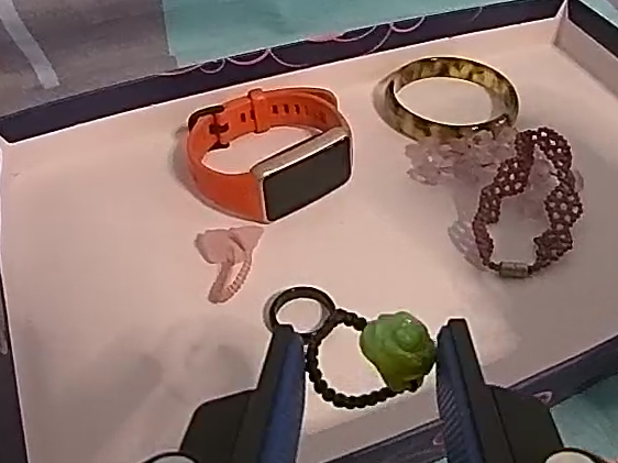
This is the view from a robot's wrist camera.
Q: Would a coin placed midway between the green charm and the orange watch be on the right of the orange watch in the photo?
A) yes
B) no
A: A
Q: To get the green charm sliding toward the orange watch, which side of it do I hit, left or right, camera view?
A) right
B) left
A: A
